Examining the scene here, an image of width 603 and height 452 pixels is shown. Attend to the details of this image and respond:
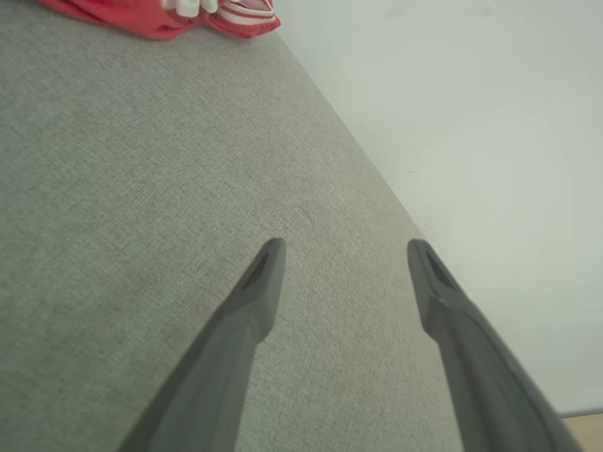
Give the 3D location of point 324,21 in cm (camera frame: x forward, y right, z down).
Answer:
(53.5, 4.1, -35.6)

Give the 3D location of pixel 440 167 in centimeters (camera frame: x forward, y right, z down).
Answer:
(62.8, 29.7, -12.6)

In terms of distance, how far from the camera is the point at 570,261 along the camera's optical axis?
676mm

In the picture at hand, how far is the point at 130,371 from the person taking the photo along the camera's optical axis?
13.4cm

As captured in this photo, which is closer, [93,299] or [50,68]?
[93,299]

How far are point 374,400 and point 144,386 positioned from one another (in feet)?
0.544

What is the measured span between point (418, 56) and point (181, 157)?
1.669 feet

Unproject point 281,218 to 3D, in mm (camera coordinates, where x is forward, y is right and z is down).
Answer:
(227, -14, -5)

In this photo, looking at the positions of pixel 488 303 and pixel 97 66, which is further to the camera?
pixel 488 303

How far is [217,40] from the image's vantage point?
0.870 feet

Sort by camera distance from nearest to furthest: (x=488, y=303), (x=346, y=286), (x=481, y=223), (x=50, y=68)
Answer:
(x=50, y=68)
(x=346, y=286)
(x=481, y=223)
(x=488, y=303)

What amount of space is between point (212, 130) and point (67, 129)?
82 millimetres

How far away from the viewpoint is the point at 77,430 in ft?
0.380

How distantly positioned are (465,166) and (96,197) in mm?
650

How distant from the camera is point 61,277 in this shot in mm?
130

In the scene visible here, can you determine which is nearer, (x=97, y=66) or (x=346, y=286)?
(x=97, y=66)

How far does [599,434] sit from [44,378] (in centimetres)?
158.8

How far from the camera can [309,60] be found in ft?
1.891

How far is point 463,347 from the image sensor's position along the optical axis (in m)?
0.067

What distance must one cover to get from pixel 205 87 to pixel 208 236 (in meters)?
0.116

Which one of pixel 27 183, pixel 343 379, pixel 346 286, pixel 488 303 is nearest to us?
pixel 27 183

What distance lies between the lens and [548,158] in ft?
1.837

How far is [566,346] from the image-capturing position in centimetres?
83.0
